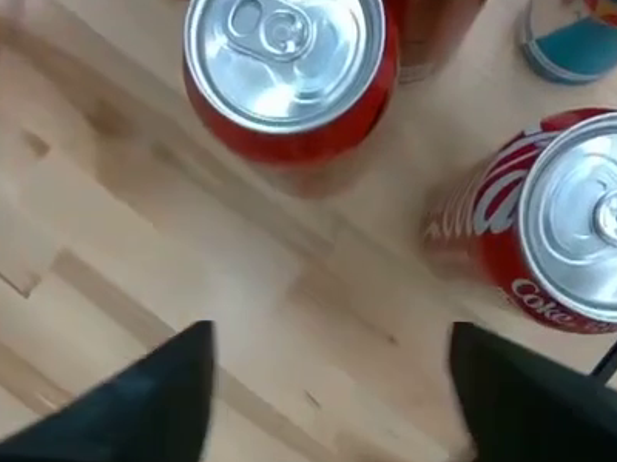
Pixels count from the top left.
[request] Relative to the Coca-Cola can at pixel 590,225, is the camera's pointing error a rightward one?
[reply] No.
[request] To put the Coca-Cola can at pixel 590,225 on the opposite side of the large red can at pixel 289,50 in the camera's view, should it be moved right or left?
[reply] Left.
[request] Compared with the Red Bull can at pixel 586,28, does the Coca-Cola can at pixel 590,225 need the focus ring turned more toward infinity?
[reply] No.
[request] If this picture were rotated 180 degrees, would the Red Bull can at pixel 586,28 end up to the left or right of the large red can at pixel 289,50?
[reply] Left.
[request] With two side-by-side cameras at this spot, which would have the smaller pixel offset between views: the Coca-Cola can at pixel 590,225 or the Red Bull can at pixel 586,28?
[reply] The Red Bull can.
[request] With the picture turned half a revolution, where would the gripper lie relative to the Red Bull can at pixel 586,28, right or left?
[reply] Right.
